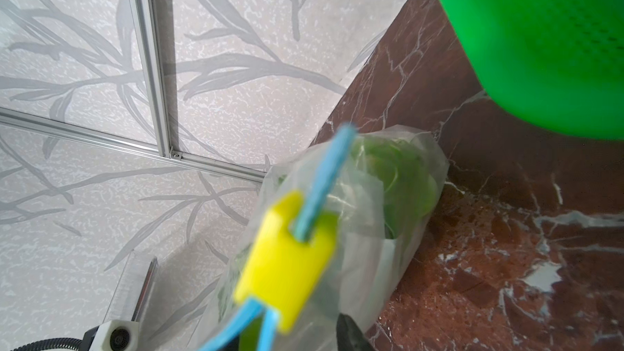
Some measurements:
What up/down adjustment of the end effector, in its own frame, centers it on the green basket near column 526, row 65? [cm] Up: 8.9 centimeters
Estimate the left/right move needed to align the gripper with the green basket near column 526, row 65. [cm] Right: 10.6 centimeters
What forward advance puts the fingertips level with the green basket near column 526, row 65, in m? 0.054 meters
